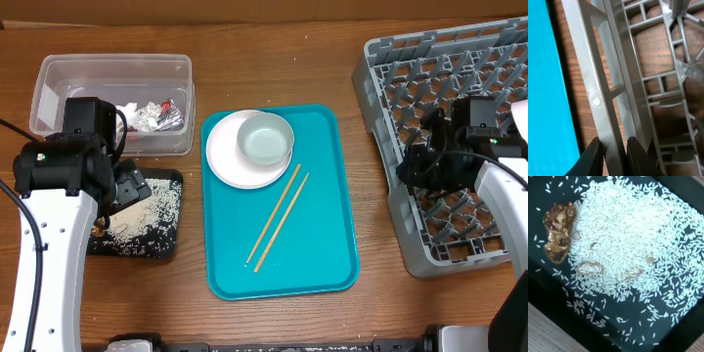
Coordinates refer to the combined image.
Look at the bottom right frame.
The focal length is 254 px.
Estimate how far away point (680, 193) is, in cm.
24.8
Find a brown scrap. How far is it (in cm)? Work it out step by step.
Location: (557, 230)
Endpoints: (551, 260), (562, 203)
Apparent size = sqrt((562 - 551)**2 + (260 - 203)**2) = 58 px
Real size ~ 5.9 cm
Distance = focal length * real size / apparent size = 254 * 5.9 / 58 = 25.8 cm
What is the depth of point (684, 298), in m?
0.271
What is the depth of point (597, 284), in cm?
28.4
